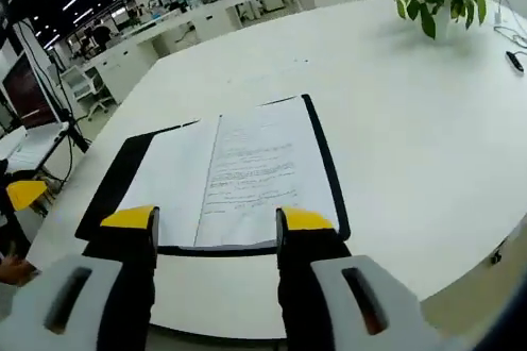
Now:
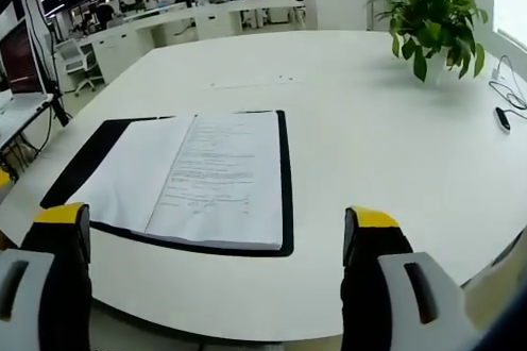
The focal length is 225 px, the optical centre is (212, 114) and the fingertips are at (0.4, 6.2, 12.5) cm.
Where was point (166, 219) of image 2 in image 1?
[214, 228]
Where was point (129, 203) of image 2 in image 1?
[171, 219]
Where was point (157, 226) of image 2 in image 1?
[206, 236]
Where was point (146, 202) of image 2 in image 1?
[189, 214]
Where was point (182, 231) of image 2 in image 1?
[234, 237]
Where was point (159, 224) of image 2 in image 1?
[209, 235]
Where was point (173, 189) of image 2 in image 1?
[216, 196]
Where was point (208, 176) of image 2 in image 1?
[249, 174]
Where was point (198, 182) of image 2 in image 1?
[239, 183]
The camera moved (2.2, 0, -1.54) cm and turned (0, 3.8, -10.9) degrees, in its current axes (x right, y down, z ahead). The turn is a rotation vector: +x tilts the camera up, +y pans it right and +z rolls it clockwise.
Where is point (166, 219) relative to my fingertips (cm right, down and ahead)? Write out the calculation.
Same point in image 1: (214, 228)
Lens distortion: too large to triangulate
Estimated depth ≈ 29.0 cm
Right of the camera ≈ -6.6 cm
Down from the camera ≈ 15.0 cm
Offset = (right, down, depth) − fingertips = (-6.6, 15.0, 29.0) − (0.4, 6.2, 12.5) = (-7.0, 8.8, 16.5) cm
Between the fingers? no
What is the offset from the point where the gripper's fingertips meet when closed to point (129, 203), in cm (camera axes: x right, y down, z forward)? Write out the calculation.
Same point in image 1: (171, 219)
Lens distortion: too large to triangulate
Estimated depth ≈ 32.6 cm
Right of the camera ≈ -13.5 cm
Down from the camera ≈ 14.5 cm
Offset = (right, down, depth) − fingertips = (-13.5, 14.5, 32.6) − (0.4, 6.2, 12.5) = (-13.9, 8.3, 20.1) cm
Between the fingers? no
